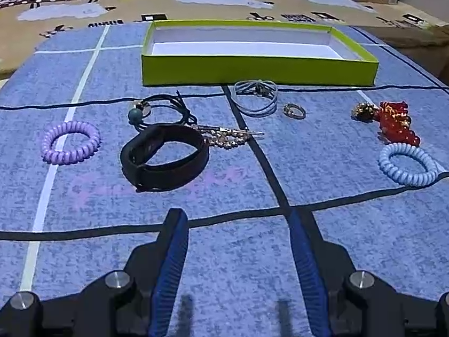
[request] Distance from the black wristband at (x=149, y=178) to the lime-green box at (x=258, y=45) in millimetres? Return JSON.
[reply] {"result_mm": 319}
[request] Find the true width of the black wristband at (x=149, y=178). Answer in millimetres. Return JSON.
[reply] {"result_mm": 62}
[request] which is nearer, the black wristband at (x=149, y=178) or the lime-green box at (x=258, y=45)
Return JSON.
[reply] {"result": "black wristband"}
